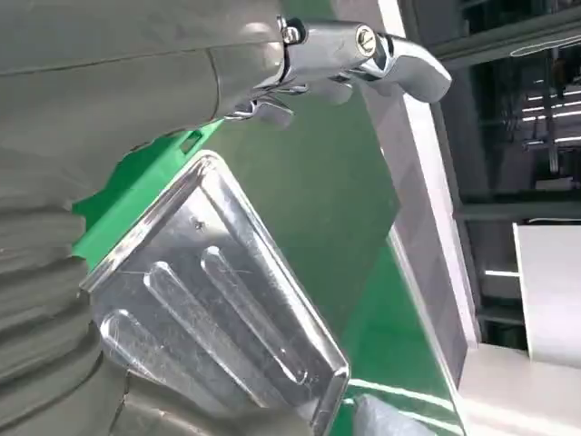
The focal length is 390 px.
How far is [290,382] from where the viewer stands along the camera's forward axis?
0.382m

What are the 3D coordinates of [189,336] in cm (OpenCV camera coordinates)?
(-7.7, 9.0, 29.5)

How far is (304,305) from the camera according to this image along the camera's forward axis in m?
0.388

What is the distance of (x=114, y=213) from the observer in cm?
21.8

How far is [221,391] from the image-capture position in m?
0.319

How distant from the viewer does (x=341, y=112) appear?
599 mm

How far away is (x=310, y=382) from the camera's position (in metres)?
0.401

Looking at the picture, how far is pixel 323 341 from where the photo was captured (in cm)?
41.1

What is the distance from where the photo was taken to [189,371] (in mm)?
294

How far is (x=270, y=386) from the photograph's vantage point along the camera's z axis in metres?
0.363
